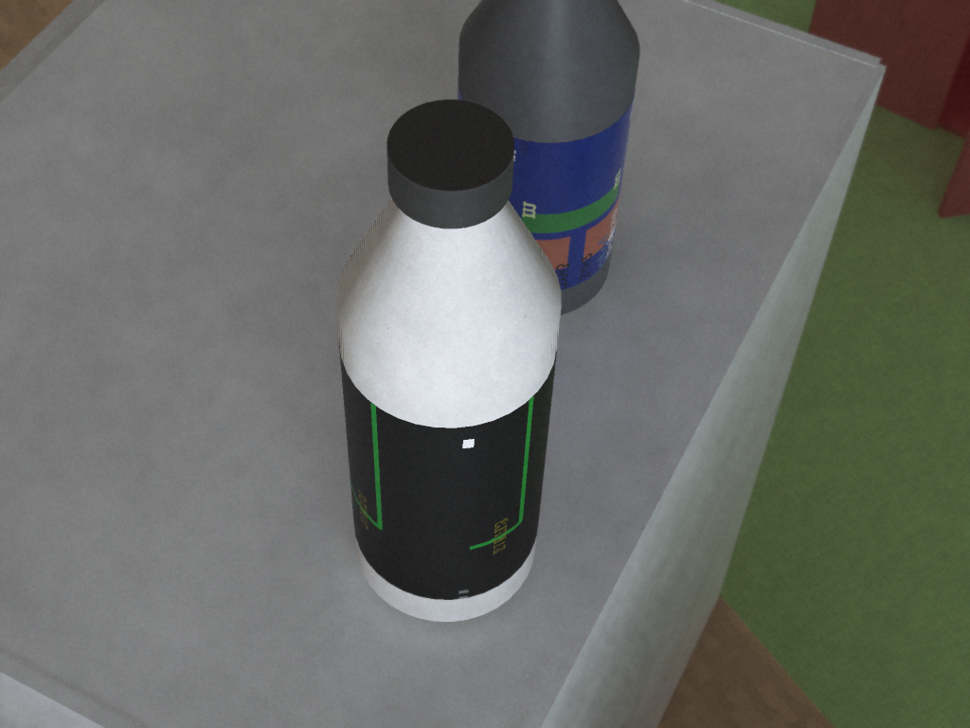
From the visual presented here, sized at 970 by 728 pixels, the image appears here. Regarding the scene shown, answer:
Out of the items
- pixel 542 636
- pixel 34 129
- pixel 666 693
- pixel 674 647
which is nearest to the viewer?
pixel 542 636

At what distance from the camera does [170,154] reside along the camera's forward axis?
60.7 centimetres

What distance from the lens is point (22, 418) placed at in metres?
0.529

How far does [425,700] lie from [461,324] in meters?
0.149

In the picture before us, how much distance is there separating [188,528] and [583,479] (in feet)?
0.440

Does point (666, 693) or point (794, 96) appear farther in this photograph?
point (666, 693)

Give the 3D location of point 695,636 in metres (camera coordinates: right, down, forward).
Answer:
(0.135, 0.175, 0.975)

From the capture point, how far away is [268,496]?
513 mm

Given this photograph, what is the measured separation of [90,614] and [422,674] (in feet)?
0.355

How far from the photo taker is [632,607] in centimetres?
56.9

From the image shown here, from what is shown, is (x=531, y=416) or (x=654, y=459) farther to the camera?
(x=654, y=459)

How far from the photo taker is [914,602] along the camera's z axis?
2.047 meters

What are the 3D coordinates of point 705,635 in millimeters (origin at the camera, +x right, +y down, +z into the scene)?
(147, 182, 1017)

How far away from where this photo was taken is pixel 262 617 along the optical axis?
486 mm

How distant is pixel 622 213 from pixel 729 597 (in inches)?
59.93

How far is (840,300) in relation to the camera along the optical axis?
7.737 ft

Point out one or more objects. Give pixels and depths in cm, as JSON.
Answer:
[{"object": "bottle", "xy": [447, 370], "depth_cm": 38.1}]

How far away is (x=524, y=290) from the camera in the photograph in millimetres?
382
